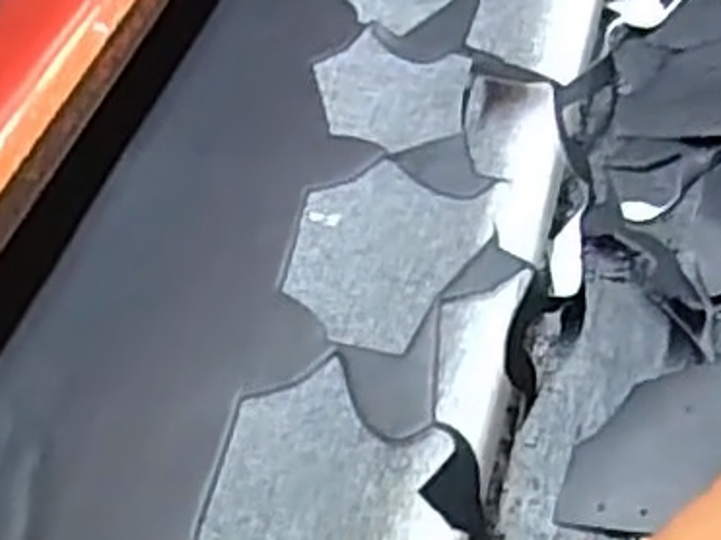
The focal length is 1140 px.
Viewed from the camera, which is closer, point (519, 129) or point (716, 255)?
point (716, 255)

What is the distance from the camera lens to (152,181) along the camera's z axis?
27.46 inches

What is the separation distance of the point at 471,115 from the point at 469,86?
0.060 feet

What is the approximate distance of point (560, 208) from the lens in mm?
656

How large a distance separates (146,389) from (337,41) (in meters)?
0.284

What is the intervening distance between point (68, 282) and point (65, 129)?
8.3 cm

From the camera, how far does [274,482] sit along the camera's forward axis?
52.7 centimetres

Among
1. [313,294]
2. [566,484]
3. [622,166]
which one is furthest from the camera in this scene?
[622,166]

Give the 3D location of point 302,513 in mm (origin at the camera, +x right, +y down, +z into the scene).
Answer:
(-24, 106, 512)

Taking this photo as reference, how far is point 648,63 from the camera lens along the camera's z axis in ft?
2.373

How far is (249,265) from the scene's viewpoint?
2.090 ft

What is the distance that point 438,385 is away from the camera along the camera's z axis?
1.774ft

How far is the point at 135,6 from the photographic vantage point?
70.7cm

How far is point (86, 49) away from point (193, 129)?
7.9 cm

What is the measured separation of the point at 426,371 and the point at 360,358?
0.035 metres

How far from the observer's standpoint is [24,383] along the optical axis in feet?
1.963

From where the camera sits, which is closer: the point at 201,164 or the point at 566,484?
the point at 566,484

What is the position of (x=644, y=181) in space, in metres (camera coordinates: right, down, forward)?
(0.167, -0.052, 0.655)

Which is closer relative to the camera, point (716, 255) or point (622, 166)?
point (716, 255)

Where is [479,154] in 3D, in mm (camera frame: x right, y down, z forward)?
(68, -66, 652)

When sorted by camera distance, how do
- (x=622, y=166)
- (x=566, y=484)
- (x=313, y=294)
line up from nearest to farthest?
(x=566, y=484) < (x=313, y=294) < (x=622, y=166)

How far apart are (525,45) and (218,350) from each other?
0.910 feet

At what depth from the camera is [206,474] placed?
0.537 m
